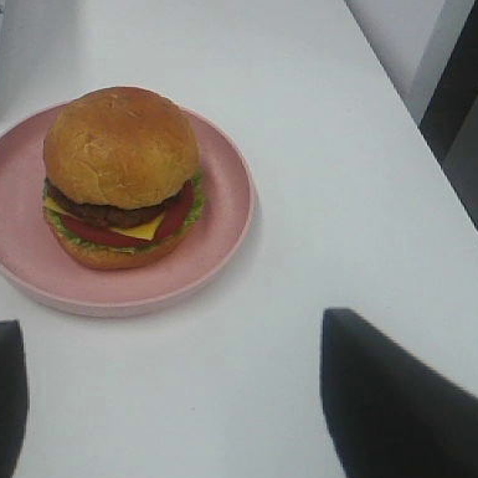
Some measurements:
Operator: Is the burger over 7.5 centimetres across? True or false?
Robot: true
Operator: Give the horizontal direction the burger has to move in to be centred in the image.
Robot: right
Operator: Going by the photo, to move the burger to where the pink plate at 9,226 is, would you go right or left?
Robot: left
